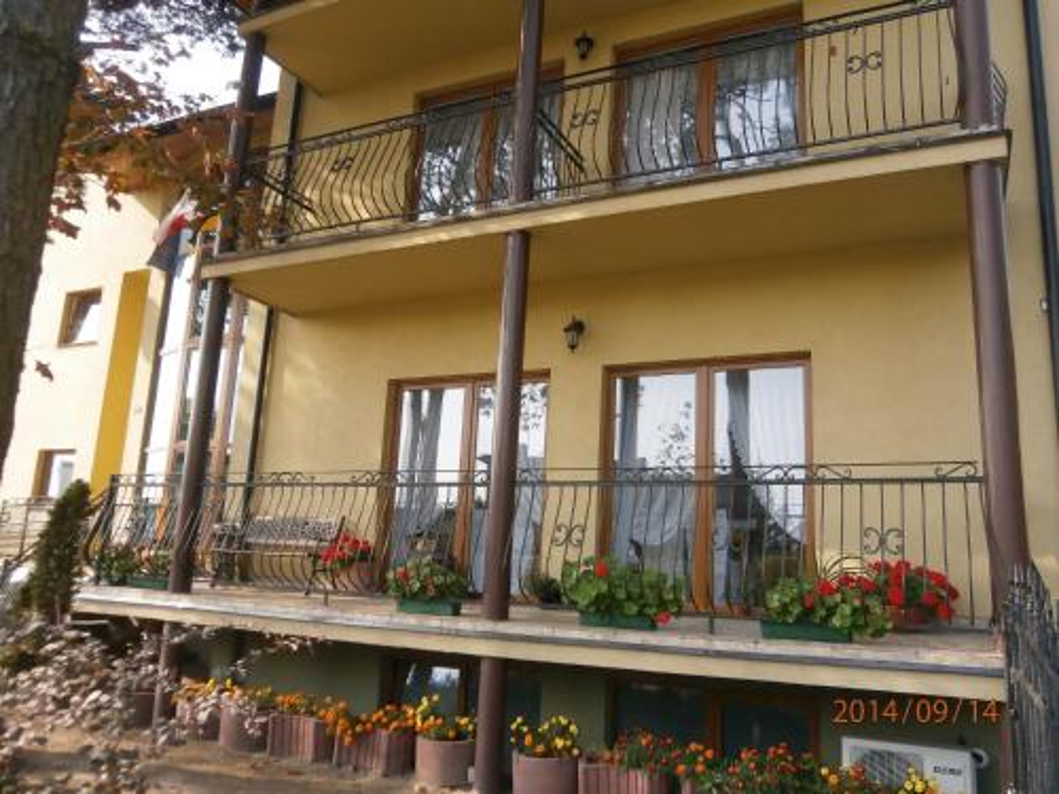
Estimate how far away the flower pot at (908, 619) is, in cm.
580.9
